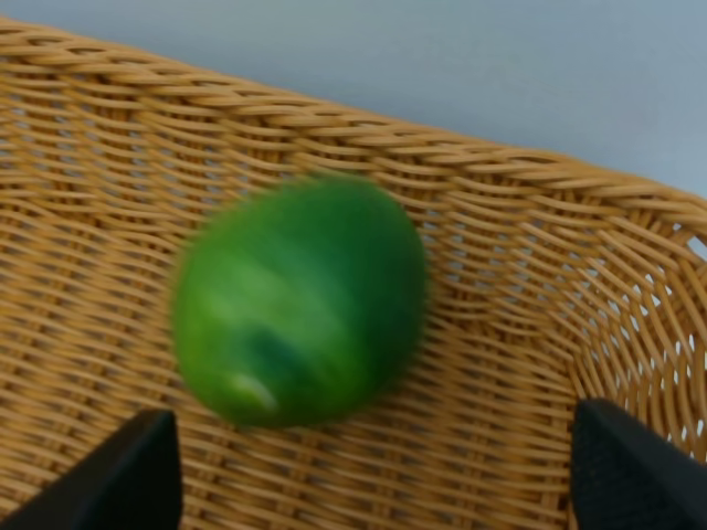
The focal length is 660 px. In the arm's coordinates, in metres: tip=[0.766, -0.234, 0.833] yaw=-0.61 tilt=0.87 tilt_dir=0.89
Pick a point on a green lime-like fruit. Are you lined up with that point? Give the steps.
Green lime-like fruit: pixel (299, 304)
Spot straight below the gripper: (344, 507)
Offset right in the image ≈ -0.015 m
Offset up in the image ≈ 0.039 m
Image right, in the arm's axes = (cos(yaw), sin(yaw)) = (cos(-0.61), sin(-0.61)) = (0.820, -0.573)
Image up, in the arm's axes = (-sin(yaw), cos(yaw)) = (0.573, 0.820)
Move = offset right × image right + offset up × image up = -0.015 × (0.820, -0.573) + 0.039 × (0.573, 0.820) = (0.010, 0.041) m
Goal = tip + move = (0.766, -0.234) + (0.010, 0.041) = (0.776, -0.193) m
Distance to move = √(0.010² + 0.041²) = 0.042 m
Lined up (within 0.02 m)? 0.042 ≥ 0.02, so no
